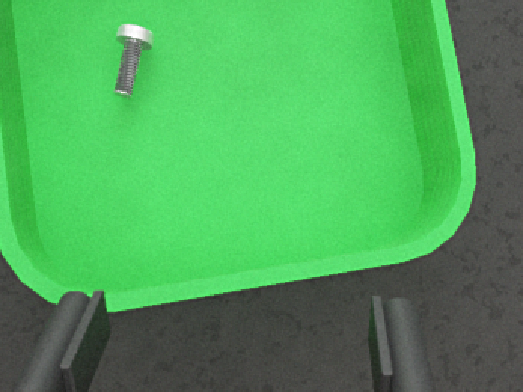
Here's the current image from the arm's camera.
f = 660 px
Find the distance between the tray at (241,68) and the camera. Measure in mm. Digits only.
215
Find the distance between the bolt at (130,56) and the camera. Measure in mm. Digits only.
203
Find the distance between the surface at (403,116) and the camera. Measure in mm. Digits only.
220
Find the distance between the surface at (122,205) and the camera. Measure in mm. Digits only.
206
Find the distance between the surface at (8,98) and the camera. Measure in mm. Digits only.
187
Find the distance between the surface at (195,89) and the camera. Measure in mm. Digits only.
213
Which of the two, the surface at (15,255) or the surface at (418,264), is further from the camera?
surface at (418,264)
